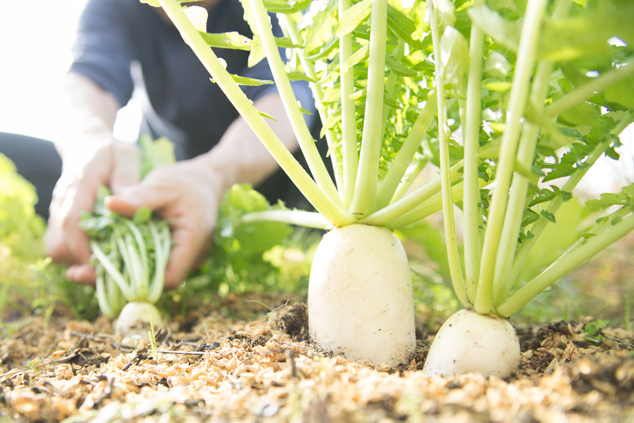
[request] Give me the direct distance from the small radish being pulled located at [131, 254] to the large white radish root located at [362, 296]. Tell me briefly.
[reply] About 11.6 inches, straight-line.
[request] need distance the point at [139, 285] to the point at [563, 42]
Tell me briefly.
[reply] Best guess: 17.2 inches.
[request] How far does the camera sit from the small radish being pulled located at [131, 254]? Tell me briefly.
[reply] 20.1 inches.
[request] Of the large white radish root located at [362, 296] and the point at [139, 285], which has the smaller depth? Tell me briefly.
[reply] That would be the large white radish root located at [362, 296].
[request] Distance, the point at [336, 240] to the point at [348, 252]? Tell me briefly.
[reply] Roughly 0.5 inches.
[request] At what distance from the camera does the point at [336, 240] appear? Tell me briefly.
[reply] Around 13.5 inches.
